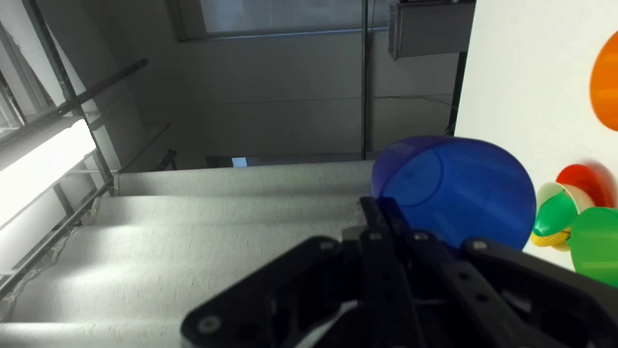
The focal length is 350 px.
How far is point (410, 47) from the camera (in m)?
2.57
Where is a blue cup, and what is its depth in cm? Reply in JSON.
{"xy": [457, 184], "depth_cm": 18.7}
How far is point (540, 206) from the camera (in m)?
0.44
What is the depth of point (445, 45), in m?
2.57
